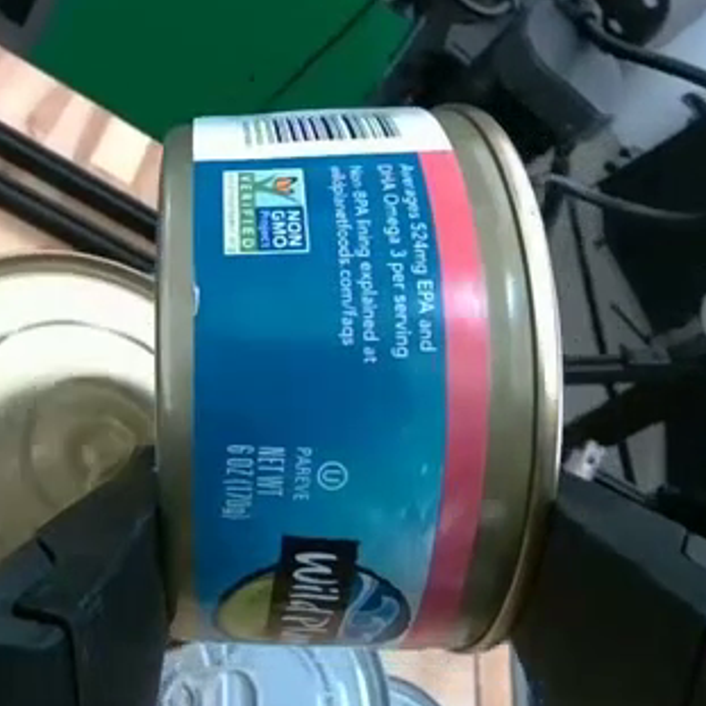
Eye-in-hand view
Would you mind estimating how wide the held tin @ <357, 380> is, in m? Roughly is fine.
0.05

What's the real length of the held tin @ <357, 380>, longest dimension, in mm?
72

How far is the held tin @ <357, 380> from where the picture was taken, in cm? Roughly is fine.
8

